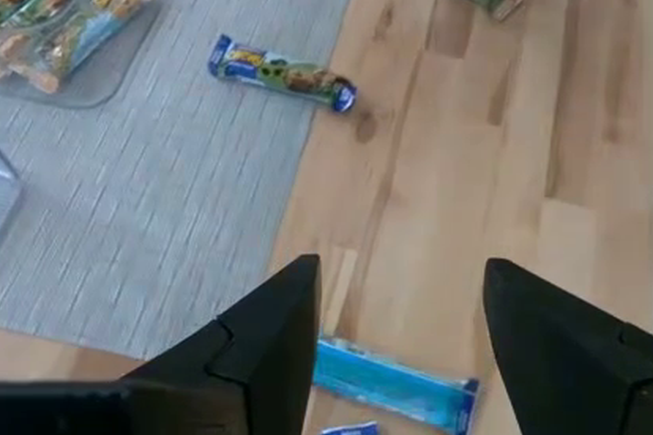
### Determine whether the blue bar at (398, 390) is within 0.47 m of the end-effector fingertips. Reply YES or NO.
YES

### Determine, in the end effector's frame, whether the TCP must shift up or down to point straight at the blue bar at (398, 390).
down

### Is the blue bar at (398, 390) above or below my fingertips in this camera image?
below

